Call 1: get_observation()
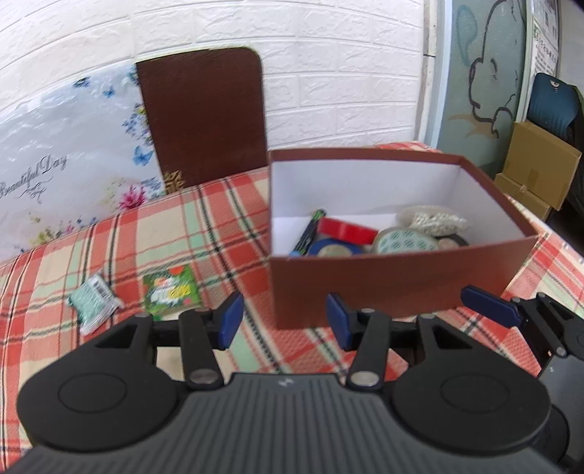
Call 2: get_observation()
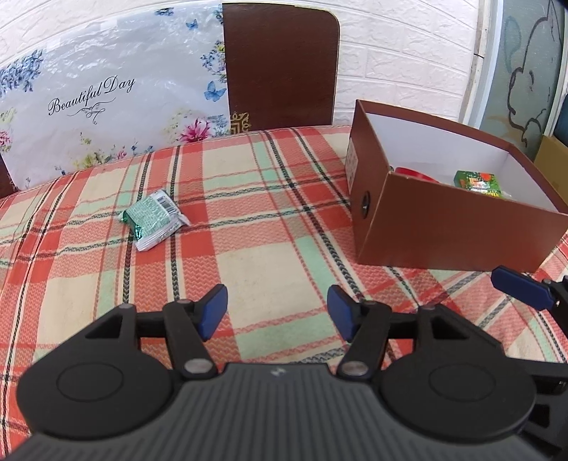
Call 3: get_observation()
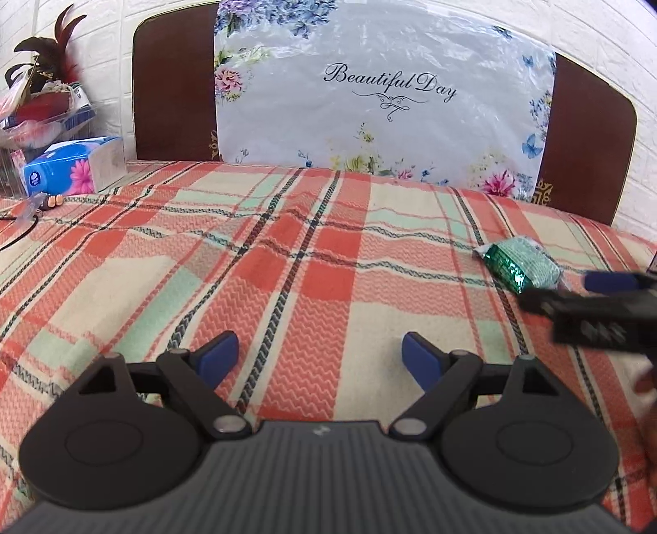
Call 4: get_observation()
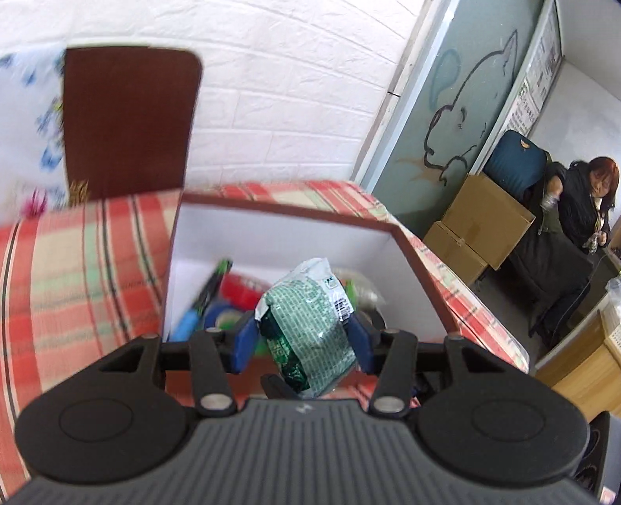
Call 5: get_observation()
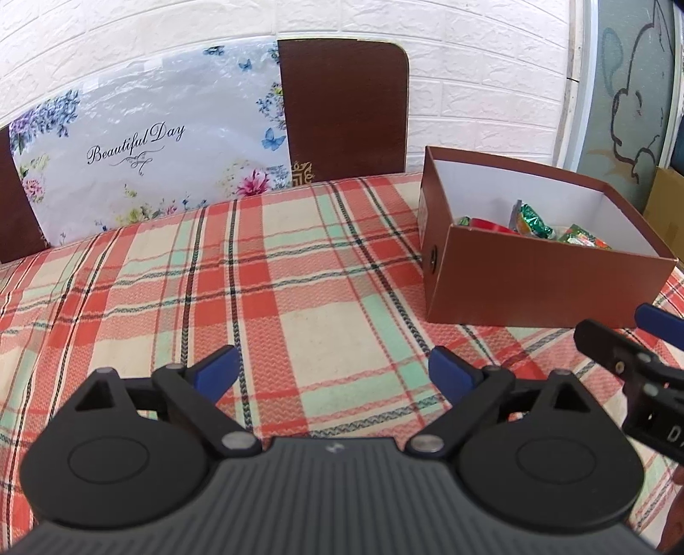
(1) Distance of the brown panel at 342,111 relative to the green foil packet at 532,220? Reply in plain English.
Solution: 31.9 cm
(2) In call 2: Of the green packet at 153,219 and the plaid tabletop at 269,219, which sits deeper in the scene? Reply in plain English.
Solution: The plaid tabletop is the more distant one.
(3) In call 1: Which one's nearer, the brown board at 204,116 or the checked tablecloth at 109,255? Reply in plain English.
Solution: The closer one is the checked tablecloth.
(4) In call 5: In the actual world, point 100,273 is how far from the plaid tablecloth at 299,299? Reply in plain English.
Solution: Estimated: 27.0 cm.
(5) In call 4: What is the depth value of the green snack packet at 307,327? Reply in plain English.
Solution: Maybe 13.5 cm.
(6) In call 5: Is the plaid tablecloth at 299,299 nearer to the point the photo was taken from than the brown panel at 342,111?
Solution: Yes.
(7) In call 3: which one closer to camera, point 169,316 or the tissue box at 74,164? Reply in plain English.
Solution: The nearer one is point 169,316.
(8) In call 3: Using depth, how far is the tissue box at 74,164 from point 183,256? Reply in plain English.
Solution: Around 23.7 cm.
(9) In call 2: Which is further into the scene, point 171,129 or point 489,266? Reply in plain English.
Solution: Looks like point 171,129.
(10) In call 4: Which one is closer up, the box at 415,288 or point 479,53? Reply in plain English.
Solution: Should be the box at 415,288.
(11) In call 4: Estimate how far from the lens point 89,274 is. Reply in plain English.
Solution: About 27.1 cm.
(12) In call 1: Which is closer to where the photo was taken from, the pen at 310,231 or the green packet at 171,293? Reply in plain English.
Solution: It's the green packet.
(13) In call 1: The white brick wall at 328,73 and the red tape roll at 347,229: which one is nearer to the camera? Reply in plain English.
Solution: The red tape roll is nearer.
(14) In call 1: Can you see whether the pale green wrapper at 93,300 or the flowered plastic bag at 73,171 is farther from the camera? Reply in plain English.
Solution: I'd go with the flowered plastic bag.
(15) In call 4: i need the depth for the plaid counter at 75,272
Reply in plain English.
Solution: It's roughly 26.3 cm from the lens.
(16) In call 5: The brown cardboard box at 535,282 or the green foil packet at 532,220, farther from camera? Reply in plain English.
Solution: Looks like the green foil packet.
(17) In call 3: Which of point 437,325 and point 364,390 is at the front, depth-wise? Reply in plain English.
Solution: Point 364,390, by the look of it.
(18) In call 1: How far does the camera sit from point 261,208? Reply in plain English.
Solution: 39.6 cm or so.
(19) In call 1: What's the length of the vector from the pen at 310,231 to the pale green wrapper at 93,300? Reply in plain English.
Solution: Roughly 27.1 cm.
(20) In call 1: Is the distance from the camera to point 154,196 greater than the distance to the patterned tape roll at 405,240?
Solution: Yes.
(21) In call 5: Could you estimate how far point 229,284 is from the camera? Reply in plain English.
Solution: Close to 31.6 cm.
